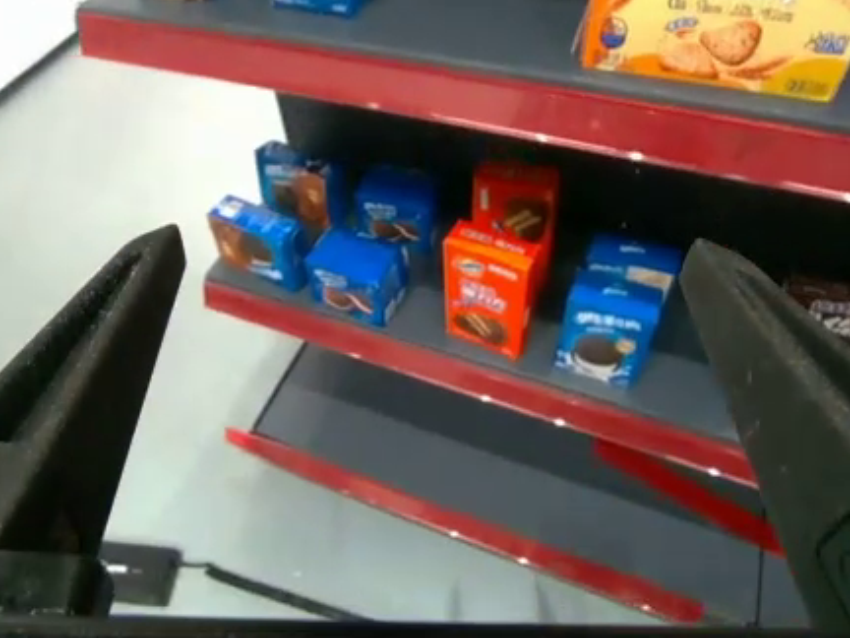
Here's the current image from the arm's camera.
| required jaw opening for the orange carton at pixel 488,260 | 0.11 metres |
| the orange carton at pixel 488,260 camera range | 0.71 metres |
